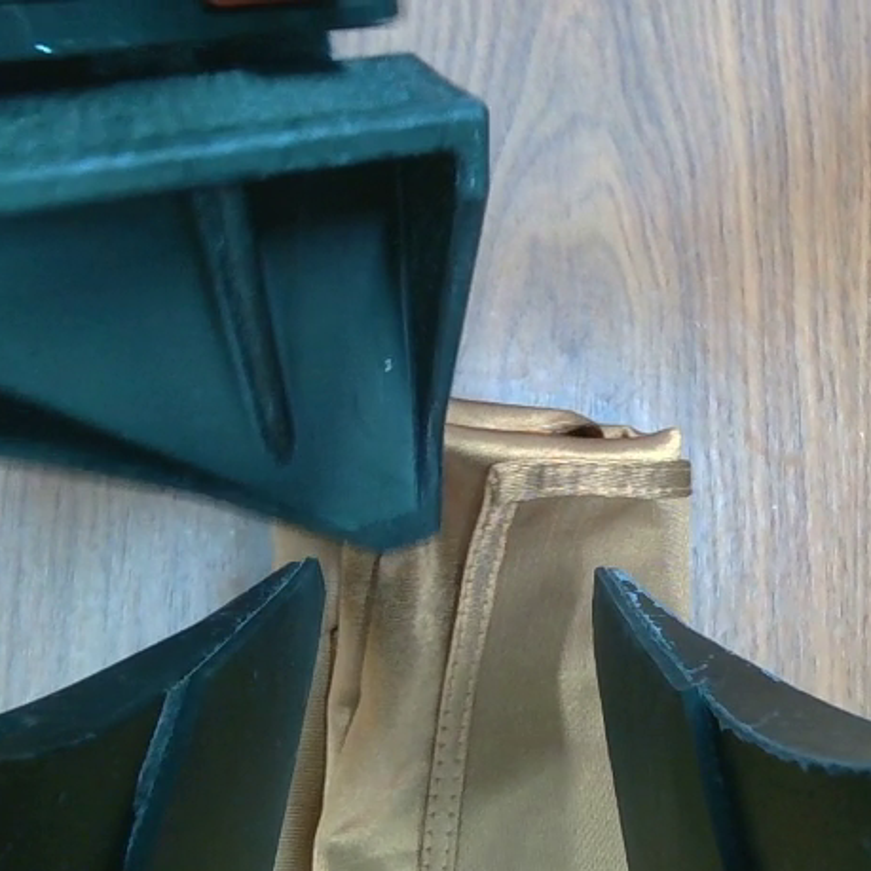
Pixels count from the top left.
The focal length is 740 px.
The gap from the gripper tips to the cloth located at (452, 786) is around 0.050 m.
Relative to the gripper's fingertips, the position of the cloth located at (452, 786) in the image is lower.
